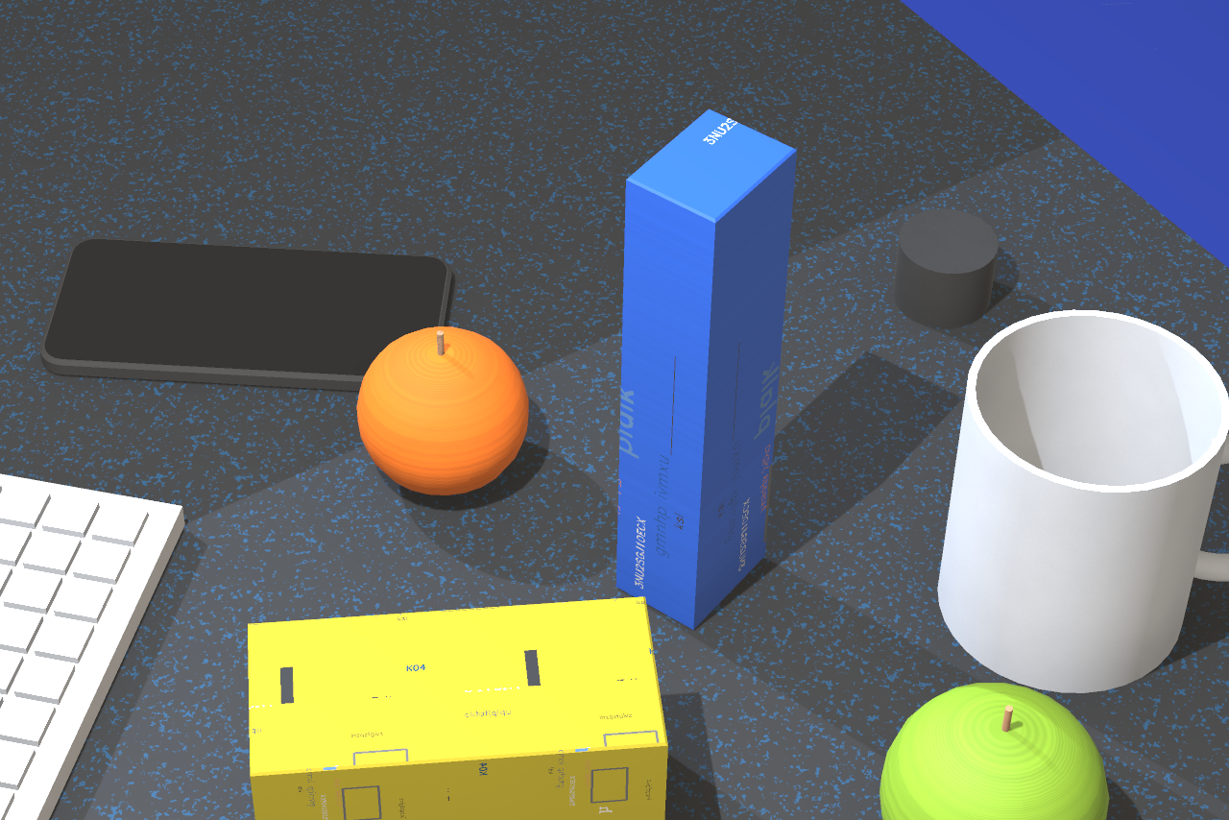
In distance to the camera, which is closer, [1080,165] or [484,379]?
[484,379]

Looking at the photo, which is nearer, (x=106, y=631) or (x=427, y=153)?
(x=106, y=631)

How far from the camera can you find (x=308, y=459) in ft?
3.494

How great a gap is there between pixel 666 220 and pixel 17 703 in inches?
11.11

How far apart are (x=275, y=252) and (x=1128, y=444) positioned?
357 mm

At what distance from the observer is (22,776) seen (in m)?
0.934

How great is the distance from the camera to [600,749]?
875mm

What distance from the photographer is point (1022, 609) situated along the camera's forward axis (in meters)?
0.966

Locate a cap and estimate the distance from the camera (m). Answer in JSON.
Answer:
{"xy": [945, 268], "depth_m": 1.105}

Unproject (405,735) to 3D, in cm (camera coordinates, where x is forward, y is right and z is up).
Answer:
(87.7, -6.6, -10.2)

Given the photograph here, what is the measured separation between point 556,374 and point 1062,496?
251 millimetres

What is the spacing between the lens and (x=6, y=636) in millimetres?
977

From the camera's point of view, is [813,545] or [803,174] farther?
[803,174]

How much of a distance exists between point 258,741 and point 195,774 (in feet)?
0.297

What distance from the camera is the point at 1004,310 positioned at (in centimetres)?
113.2

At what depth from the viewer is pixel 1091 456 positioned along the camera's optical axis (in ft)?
3.362

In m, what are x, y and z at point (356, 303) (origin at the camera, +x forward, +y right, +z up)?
(1.116, -0.103, 0.042)

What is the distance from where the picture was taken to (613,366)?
3.624 ft
